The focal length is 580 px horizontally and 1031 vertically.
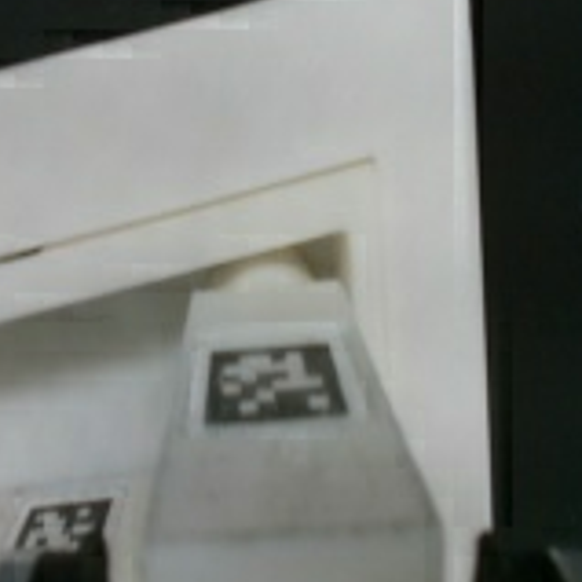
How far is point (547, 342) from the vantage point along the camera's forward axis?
0.154 metres

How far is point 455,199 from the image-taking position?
117 mm

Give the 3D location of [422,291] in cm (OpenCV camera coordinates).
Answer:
(2.6, 0.0, 11.8)

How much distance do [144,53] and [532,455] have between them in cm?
11.5

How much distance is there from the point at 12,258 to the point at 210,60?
0.045 m

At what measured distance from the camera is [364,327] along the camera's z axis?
0.387ft

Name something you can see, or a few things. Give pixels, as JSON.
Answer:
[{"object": "tagged leg", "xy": [280, 470]}]

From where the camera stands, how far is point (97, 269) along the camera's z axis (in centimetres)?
11.2

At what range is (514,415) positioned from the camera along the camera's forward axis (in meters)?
0.155

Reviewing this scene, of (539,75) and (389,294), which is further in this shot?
(539,75)

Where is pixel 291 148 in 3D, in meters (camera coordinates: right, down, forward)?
(0.000, -0.016, 0.113)

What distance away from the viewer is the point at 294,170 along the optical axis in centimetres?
11.4

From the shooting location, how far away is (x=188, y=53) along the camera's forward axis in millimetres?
109

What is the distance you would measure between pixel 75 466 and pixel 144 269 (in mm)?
46

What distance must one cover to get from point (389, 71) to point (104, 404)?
8.1 cm

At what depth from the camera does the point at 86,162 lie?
0.109 meters
